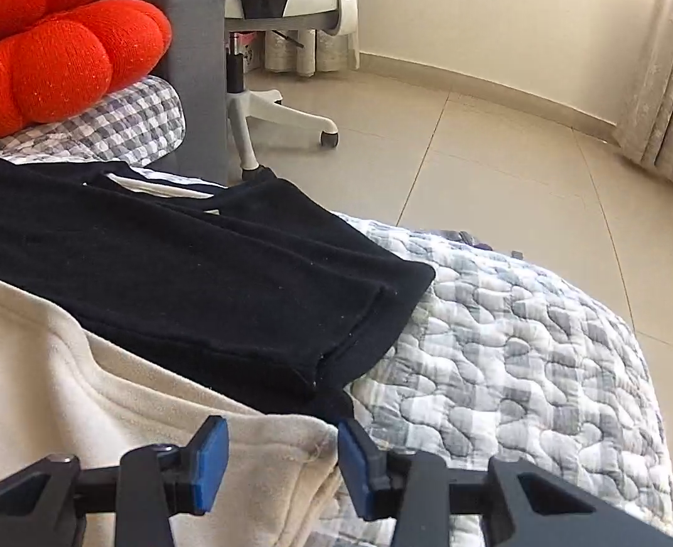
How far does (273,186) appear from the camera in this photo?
1.072ft

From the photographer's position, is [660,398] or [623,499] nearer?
[623,499]

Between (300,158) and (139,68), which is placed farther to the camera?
(300,158)

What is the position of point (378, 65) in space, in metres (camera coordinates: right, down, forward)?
(0.214, -0.962, 2.011)

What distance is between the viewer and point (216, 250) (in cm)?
27.4

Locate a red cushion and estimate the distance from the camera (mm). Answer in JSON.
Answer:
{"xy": [44, 48], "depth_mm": 425}

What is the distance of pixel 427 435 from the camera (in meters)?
0.209

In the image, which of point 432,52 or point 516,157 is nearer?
point 516,157

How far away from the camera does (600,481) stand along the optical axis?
0.194m

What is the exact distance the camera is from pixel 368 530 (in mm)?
160

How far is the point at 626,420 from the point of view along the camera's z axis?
224 millimetres

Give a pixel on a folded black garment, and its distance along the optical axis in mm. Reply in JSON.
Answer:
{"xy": [177, 274], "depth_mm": 257}

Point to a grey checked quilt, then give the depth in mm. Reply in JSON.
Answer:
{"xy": [530, 350], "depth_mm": 258}

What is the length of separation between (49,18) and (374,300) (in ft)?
2.022

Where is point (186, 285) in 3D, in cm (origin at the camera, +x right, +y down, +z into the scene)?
(-8.3, 0.6, 25.0)

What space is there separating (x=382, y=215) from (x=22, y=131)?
82.4 cm

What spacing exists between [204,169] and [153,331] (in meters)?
0.753

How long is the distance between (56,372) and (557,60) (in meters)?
2.191

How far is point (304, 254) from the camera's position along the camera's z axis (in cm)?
28.7

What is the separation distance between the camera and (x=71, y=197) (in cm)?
31.4
